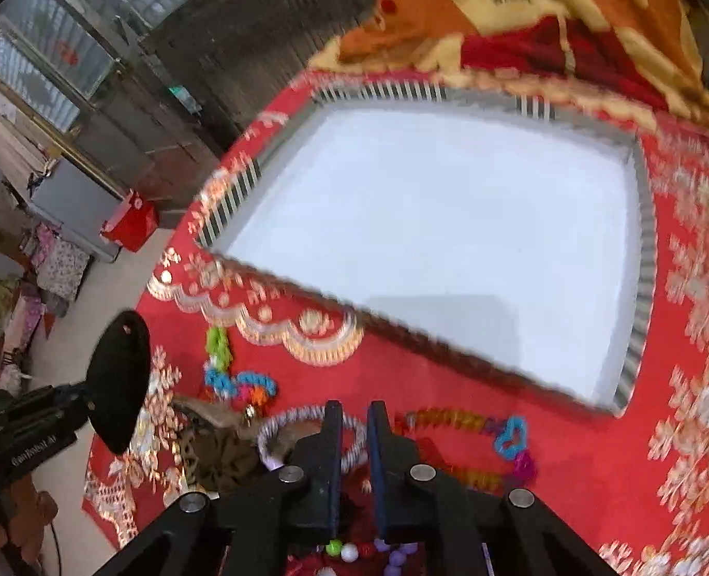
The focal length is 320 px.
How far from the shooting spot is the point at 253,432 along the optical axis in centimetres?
17.1

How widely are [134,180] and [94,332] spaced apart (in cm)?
119.5

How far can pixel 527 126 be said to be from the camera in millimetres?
225

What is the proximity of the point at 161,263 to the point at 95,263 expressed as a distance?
10.220 ft

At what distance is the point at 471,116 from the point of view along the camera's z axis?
0.249 metres

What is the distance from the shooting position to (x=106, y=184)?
1.883 metres

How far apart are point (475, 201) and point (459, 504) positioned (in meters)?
0.205

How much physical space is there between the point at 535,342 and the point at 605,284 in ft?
0.220

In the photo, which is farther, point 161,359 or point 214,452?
point 161,359

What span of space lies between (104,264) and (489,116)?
123.01 inches

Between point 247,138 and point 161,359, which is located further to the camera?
point 247,138

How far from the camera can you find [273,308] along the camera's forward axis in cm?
23.9

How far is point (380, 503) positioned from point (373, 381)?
0.120 metres

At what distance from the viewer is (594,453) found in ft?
0.401

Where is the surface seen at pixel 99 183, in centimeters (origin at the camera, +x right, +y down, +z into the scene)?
(-202.0, -93.1, 186.5)

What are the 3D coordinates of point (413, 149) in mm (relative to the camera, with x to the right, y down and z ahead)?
(52, -125, 264)

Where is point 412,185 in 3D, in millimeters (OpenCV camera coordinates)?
(46, -83, 244)

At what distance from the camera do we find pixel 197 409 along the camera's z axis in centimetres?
18.3

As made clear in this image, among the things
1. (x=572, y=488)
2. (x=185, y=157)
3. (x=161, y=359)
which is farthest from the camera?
(x=185, y=157)

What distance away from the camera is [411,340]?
0.178m

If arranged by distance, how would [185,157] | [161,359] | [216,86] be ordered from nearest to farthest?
1. [161,359]
2. [216,86]
3. [185,157]

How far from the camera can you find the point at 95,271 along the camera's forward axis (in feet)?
7.574

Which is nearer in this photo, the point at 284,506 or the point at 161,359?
the point at 284,506
